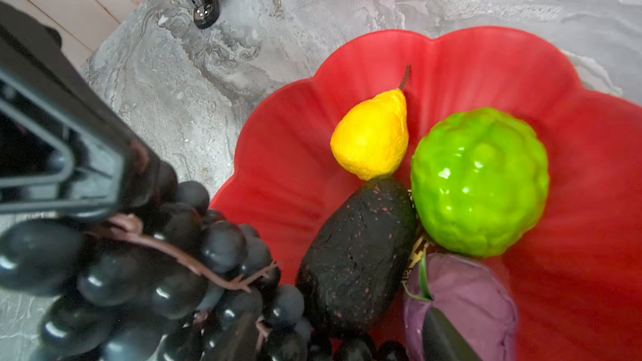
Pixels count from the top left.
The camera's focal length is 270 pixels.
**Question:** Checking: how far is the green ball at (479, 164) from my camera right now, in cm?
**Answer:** It's about 11.9 cm away.

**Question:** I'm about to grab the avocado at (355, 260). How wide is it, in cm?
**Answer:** I'd say 5.0 cm.

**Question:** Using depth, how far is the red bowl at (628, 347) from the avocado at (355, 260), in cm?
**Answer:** 11.7 cm

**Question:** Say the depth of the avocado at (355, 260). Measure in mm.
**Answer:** I'd say 136 mm.

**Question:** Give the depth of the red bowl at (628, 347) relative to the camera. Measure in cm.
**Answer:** Roughly 11.2 cm.

